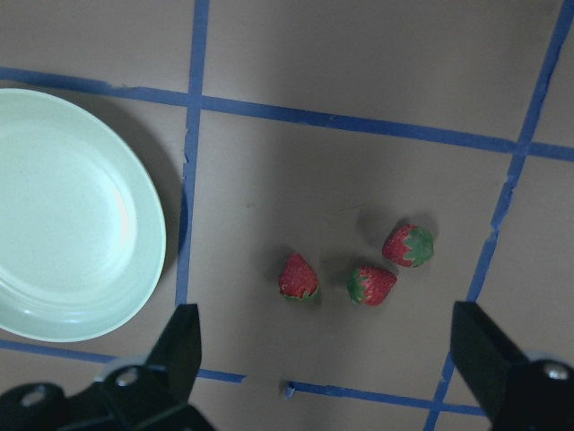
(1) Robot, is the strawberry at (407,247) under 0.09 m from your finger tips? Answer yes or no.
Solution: no
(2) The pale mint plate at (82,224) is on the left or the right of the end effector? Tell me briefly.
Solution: Left, I think.
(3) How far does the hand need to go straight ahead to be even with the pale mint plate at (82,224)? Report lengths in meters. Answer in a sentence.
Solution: I'd say 0.165 m.
